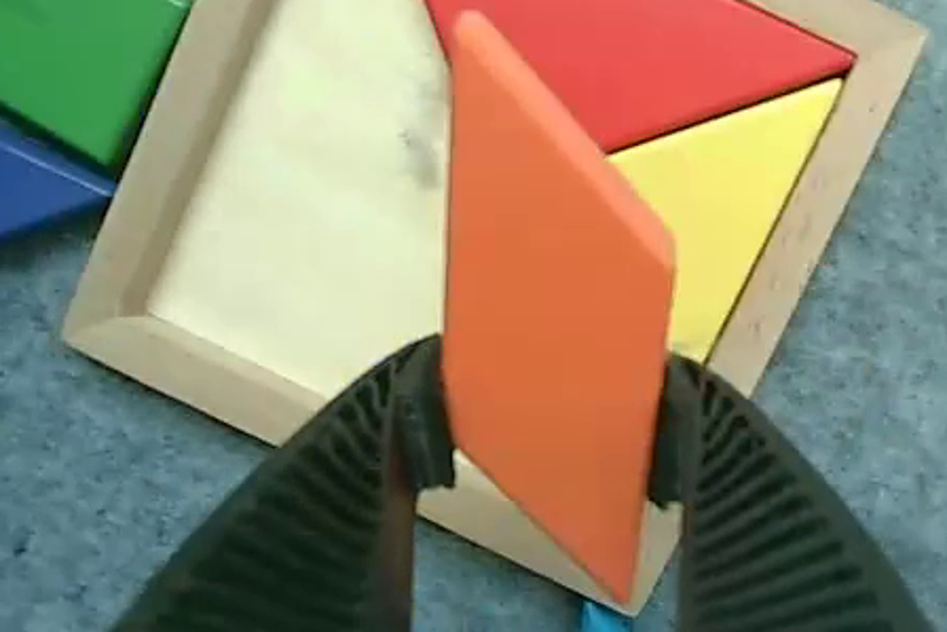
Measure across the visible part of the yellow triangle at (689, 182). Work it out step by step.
Physical size ~ 2.9 cm
Endpoints: (625, 150), (772, 223)
Size in pixels = sqrt((772 - 625)**2 + (223 - 150)**2) = 164 px
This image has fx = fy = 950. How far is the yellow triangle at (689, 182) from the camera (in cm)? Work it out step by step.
Depth = focal length * physical size / size in pixels = 950 * 2.9 / 164 = 16.8 cm
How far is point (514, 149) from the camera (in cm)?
10.5
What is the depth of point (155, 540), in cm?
18.4
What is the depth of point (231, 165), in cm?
17.3
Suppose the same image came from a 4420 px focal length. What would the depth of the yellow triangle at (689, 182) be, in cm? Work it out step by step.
Depth = focal length * physical size / size in pixels = 4420 * 2.9 / 164 = 78.2 cm
